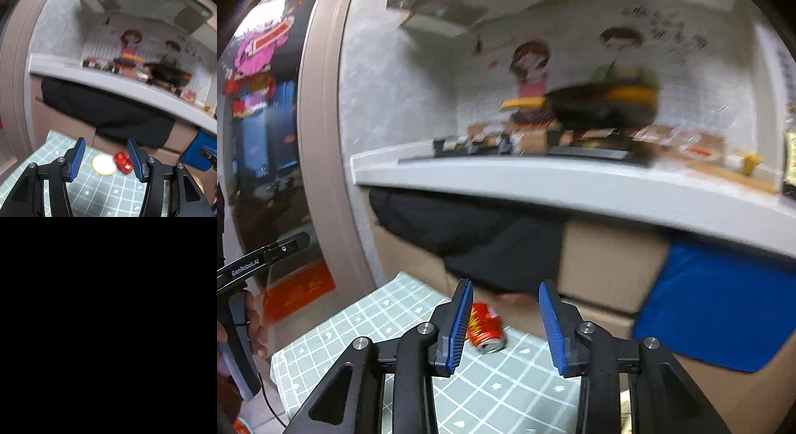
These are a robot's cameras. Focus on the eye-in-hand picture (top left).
Compare the pale round disc at x=104, y=165 with the grey-green checked mat at x=88, y=191: which one is closer to the camera?
Answer: grey-green checked mat
From the camera, how far is the small red packet at x=124, y=162 (centimetres)?
Answer: 37.7
Estimate depth: the spot at x=169, y=161. Answer in centimetres.
Answer: 39.9
Check which of the spot at x=139, y=132 and the spot at x=173, y=78 is farther from the camera.
Answer: spot at x=173, y=78
Along the viewing direction, how far away is the spot at x=187, y=156 (centimetres)?
Answer: 35.3
From this vantage point, how far off is the spot at x=50, y=115 (centimetres)?
Answer: 51.3
The spot at x=137, y=189 is how far from the camera (centimetres)?
Answer: 30.2
What's the straight distance from the spot at x=137, y=189 over to the small red packet at x=124, y=162 (centimetres)?
Answer: 13.6
